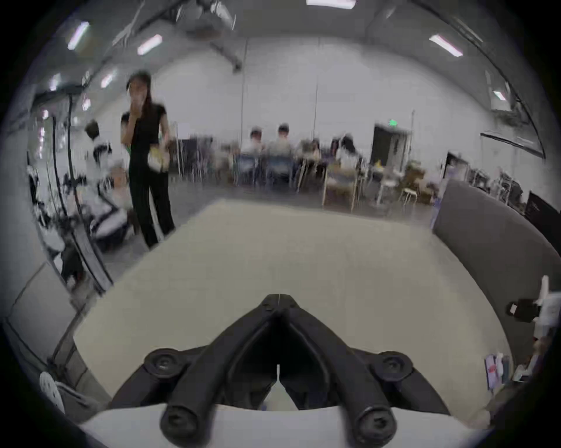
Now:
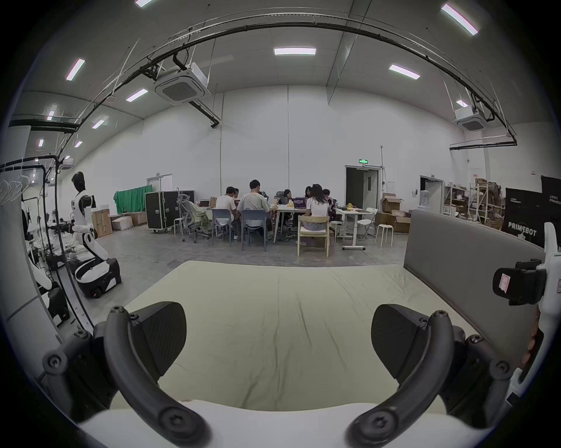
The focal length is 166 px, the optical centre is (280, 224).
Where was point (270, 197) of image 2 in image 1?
[296, 145]
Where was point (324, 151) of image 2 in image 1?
[353, 106]
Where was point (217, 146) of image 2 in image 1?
[239, 92]
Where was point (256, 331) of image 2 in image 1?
[302, 274]
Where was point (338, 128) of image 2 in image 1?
[370, 85]
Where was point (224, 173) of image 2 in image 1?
[246, 118]
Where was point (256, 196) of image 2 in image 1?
[284, 141]
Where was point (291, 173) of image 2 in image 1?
[317, 124]
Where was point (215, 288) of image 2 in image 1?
[250, 229]
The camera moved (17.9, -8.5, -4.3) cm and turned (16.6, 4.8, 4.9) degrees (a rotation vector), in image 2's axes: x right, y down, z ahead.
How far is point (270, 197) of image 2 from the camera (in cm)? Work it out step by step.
Match in image 1: (296, 145)
Lens distortion: too large to triangulate
Depth ≈ 599.1 cm
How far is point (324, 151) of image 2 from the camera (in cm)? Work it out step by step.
Match in image 1: (353, 106)
Lens distortion: too large to triangulate
Depth ≈ 555.8 cm
